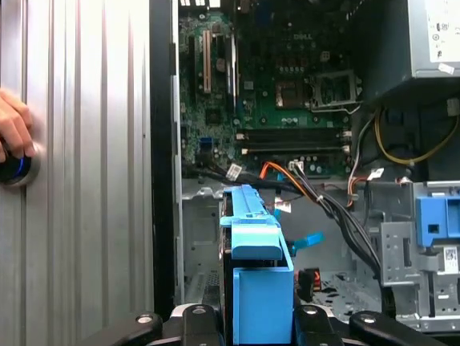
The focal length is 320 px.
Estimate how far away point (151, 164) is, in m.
0.292
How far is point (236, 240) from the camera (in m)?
0.112
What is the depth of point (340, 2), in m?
0.412
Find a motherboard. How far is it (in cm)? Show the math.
Pixel: (270, 87)
Opposite edges: (259, 169), (272, 20)
Apparent size = sqrt((272 - 259)^2 + (169 - 20)^2) = 150 px
Real size: about 21.8 cm
Distance from the camera = focal length * real size / apparent size = 320 * 21.8 / 150 = 46.5 cm
